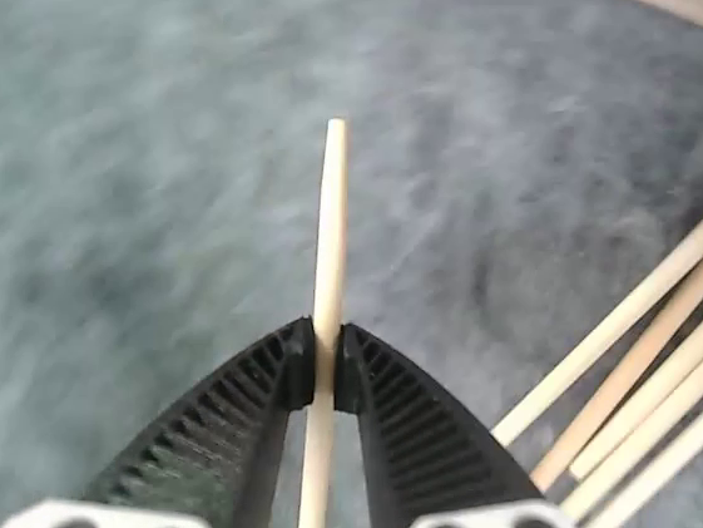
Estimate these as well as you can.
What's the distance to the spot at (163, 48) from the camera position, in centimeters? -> 15.5 cm
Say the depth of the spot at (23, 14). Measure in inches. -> 6.3 in
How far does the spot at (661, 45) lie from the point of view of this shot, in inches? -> 5.3 in
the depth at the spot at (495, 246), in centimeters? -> 14.8 cm
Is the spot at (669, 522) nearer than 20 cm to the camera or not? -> Yes
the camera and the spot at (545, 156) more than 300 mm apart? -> No
